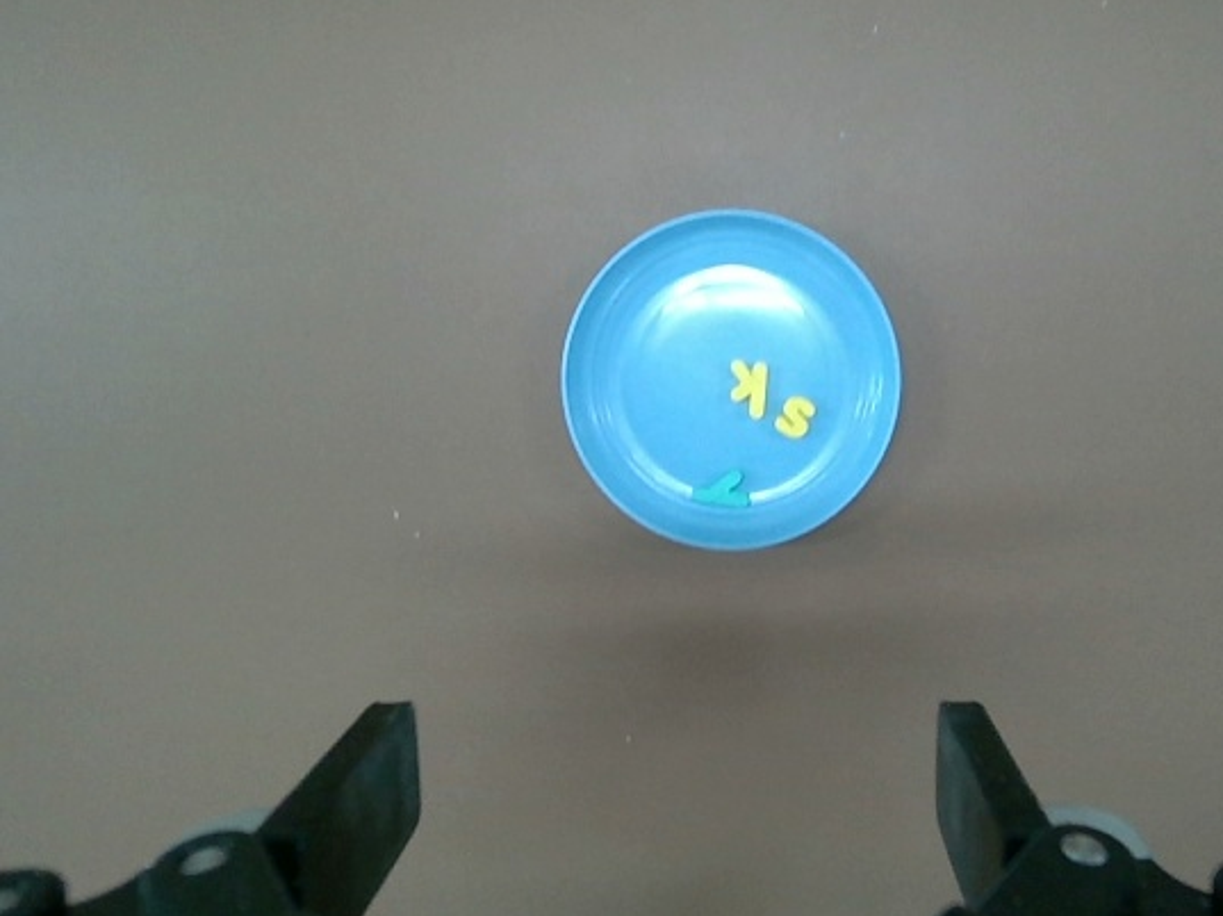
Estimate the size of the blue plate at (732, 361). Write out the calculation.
Physical size ~ 19.7 cm
Opposite edges: (731, 210), (731, 548)
Apparent size = 548 - 210 = 338 px
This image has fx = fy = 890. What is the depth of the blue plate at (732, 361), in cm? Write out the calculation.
Distance = focal length * physical size / apparent size = 890 * 19.7 / 338 = 51.9 cm
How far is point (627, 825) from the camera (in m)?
0.555
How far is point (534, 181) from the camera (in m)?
0.533
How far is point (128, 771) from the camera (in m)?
0.563
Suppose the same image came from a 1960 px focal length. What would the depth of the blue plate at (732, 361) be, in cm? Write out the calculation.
Distance = focal length * physical size / apparent size = 1960 * 19.7 / 338 = 114.2 cm
